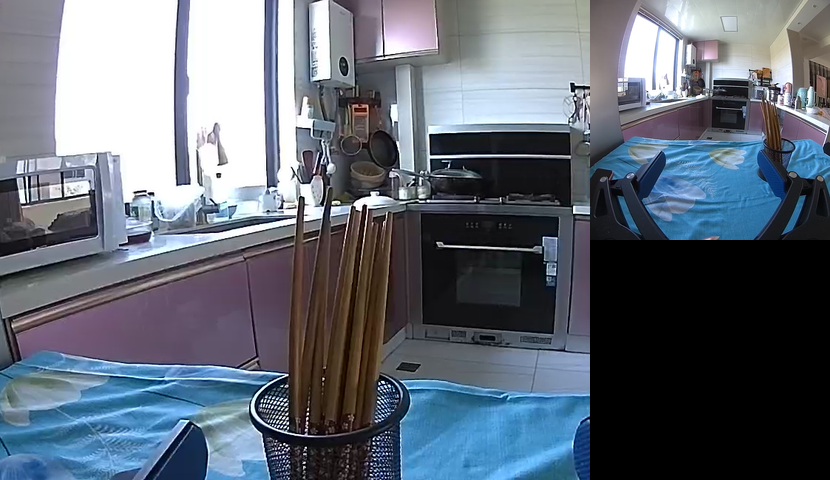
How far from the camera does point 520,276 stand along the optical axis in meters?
2.149

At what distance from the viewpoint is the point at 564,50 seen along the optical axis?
230.7cm

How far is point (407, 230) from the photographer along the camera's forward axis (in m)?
2.455

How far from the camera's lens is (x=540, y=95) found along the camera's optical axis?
2.438 meters

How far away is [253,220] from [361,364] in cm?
175.6

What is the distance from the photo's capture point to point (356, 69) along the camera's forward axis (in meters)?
2.883

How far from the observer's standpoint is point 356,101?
2.915m

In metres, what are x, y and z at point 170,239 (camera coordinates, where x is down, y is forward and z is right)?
(-0.009, 1.366, -0.385)

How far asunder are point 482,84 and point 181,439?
9.842 feet

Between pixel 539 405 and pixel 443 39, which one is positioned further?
pixel 443 39

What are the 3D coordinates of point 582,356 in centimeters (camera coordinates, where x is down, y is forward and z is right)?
(58.5, 195.2, 147.3)

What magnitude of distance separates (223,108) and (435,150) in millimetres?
1348

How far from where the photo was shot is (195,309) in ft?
3.725

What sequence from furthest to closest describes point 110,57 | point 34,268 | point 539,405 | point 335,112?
point 335,112
point 110,57
point 34,268
point 539,405

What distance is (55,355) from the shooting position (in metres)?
0.613

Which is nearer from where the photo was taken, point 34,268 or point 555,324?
point 34,268

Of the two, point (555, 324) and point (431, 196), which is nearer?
point (555, 324)

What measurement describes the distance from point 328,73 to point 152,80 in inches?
44.96

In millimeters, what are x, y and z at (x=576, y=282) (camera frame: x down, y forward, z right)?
(187, 1983, 1417)

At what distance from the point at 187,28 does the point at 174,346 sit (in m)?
1.561

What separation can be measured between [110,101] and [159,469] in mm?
1813

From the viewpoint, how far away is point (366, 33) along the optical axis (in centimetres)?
273.9

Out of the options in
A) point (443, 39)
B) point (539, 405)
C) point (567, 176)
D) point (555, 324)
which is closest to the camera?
point (539, 405)
